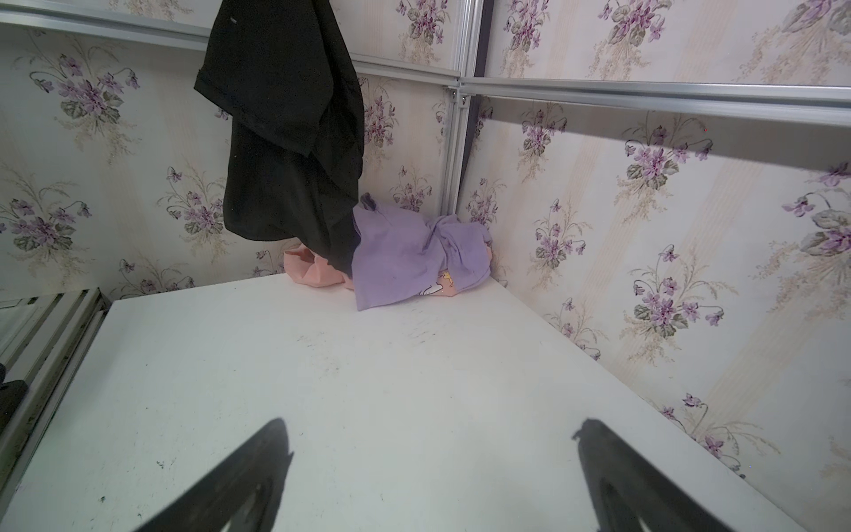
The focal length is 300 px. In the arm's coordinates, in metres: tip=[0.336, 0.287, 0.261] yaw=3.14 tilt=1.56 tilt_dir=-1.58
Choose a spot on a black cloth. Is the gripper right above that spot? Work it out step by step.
Black cloth: at (285, 183)
Spot straight below the gripper: below the image
Gap right in the image ≈ -0.208 m
Gap up in the image ≈ 0.388 m
Image right, in the arm's axes = (cos(yaw), sin(yaw)) = (cos(3.14), sin(3.14)) = (-1.000, 0.002)
Image up, in the arm's axes = (-sin(yaw), cos(yaw)) = (-0.002, -1.000)
Move = gap right · image right + gap up · image up = -0.208 · (-1.000, 0.002) + 0.388 · (-0.002, -1.000) = (0.207, -0.388) m
New position = tip + move = (0.336, 0.287) + (0.207, -0.388) = (0.543, -0.101) m
Length of the move = √(0.207² + (-0.388)²) = 0.440 m
Lined up (within 0.02 m)? 0.440 ≥ 0.02, so no
